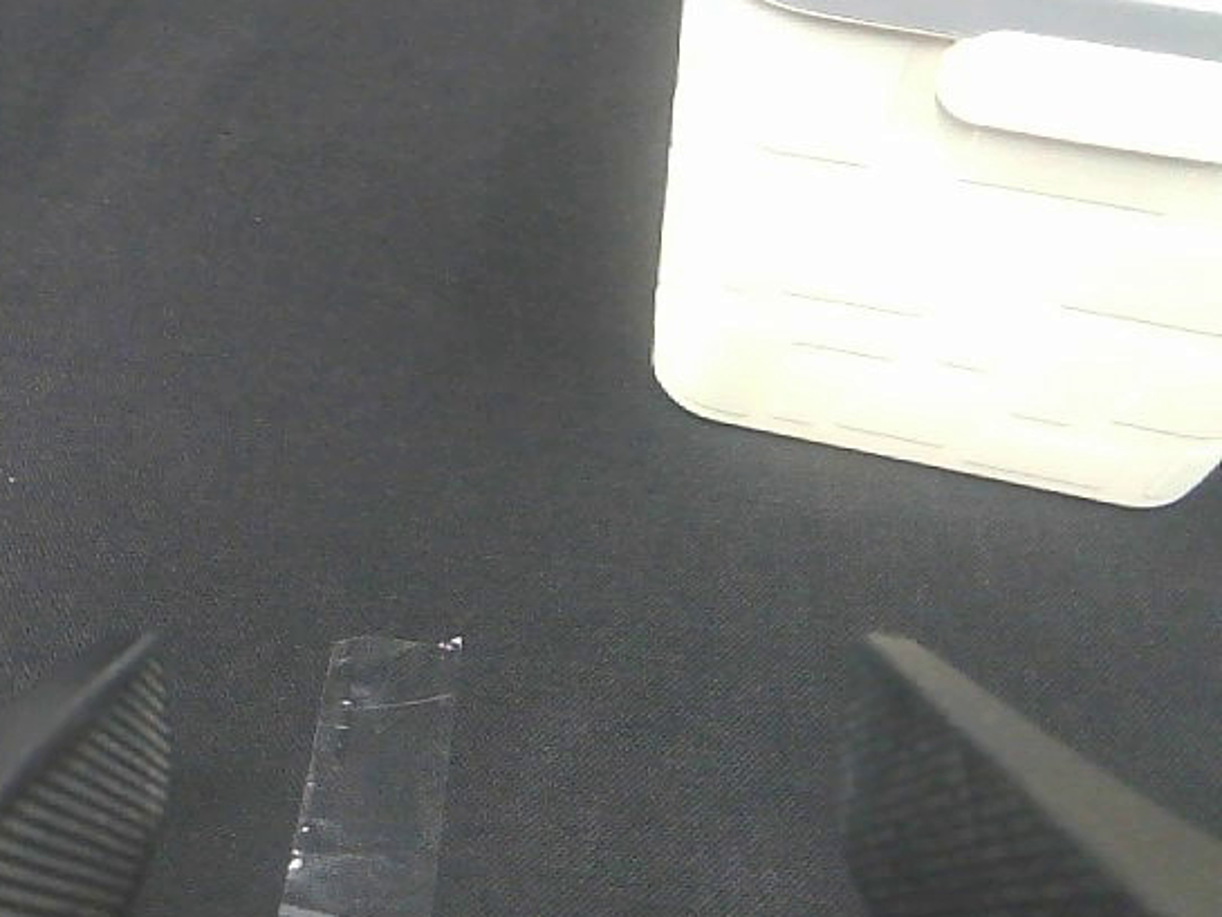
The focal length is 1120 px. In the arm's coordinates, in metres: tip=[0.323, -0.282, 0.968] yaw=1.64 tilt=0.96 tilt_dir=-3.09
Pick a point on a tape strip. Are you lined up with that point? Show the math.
Tape strip: at (375, 803)
Spot straight below the gripper: below the picture
Error right in the picture ≈ -0.027 m
Error up in the picture ≈ 0.057 m
Picture right, in the arm's axes = (cos(yaw), sin(yaw)) = (cos(1.64), sin(1.64)) = (-0.069, 0.998)
Picture up, in the arm's axes = (-sin(yaw), cos(yaw)) = (-0.998, -0.069)
Move = error right × picture right + error up × picture up = -0.027 × (-0.069, 0.998) + 0.057 × (-0.998, -0.069) = (-0.055, -0.031) m
Goal = tip + move = (0.323, -0.282) + (-0.055, -0.031) = (0.268, -0.313) m
Distance to move = √((-0.055)² + (-0.031)²) = 0.063 m
Lined up (within 0.02 m)? 0.063 ≥ 0.02, so no
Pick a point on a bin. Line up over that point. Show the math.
Bin: at (931, 241)
Spot straight below the gripper: below the picture
Error right in the picture ≈ 0.141 m
Error up in the picture ≈ 0.202 m
Picture right, in the arm's axes = (cos(yaw), sin(yaw)) = (cos(1.64), sin(1.64)) = (-0.069, 0.998)
Picture up, in the arm's axes = (-sin(yaw), cos(yaw)) = (-0.998, -0.069)
Move = error right × picture right + error up × picture up = 0.141 × (-0.069, 0.998) + 0.202 × (-0.998, -0.069) = (-0.211, 0.127) m
Goal = tip + move = (0.323, -0.282) + (-0.211, 0.127) = (0.112, -0.155) m
Distance to move = √((-0.211)² + 0.127²) = 0.246 m
Lined up already (within 0.02 m)? 0.246 ≥ 0.02, so no
